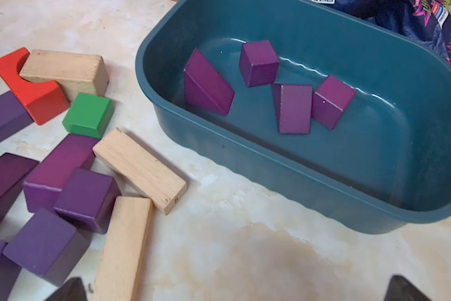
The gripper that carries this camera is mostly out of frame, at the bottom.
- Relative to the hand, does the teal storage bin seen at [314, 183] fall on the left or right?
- Right.
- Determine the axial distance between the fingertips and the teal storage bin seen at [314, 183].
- 90 mm.
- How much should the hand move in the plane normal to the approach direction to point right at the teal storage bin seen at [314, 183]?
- 48 mm to the right / 29 mm down.
